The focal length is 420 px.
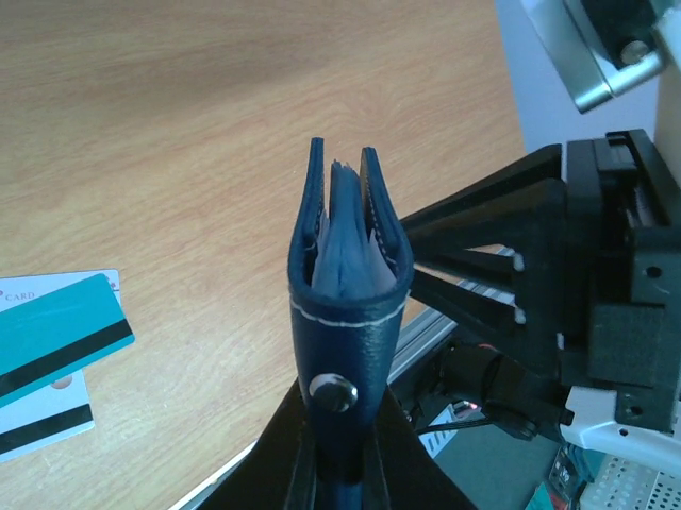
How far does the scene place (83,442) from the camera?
0.278 meters

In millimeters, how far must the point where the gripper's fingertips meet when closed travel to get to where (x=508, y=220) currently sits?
77

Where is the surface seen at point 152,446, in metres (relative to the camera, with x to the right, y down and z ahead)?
(-0.136, 0.144, 0.304)

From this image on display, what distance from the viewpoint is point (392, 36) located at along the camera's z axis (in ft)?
1.365

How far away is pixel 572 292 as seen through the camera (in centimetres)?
12.3

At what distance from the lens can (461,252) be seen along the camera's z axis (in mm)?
189

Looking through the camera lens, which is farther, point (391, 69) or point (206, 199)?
point (391, 69)

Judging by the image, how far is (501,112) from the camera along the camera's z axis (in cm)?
52.9

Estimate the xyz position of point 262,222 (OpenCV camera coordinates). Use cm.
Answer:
(-6.2, -2.4, 34.6)

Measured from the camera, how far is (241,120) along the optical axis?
1.084ft

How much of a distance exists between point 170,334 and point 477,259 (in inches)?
9.03

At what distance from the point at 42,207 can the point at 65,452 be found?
161 millimetres

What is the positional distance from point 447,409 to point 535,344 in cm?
37.9

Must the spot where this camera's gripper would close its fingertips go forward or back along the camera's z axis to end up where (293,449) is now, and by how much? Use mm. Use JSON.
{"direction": "back", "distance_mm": 32}

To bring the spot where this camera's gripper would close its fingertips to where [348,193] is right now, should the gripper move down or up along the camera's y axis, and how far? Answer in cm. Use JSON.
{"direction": "up", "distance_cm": 4.7}

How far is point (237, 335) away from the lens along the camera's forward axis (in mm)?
338

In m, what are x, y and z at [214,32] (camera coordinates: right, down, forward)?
(-0.093, -0.167, 0.314)

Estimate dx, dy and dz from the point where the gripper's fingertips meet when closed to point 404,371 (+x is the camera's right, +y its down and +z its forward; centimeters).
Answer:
(7.2, 9.3, 34.8)

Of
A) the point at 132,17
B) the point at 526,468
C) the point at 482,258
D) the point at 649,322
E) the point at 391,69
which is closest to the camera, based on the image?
the point at 649,322

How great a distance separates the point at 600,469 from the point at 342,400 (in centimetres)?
82.1

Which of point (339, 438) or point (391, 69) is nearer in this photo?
point (339, 438)

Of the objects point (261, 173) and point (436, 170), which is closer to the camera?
point (261, 173)

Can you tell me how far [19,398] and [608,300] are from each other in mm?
317

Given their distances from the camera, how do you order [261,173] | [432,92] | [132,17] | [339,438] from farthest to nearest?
[432,92] > [261,173] > [132,17] > [339,438]

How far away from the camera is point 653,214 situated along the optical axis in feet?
0.364

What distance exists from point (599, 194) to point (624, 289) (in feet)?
0.090

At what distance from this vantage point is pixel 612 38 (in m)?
0.111
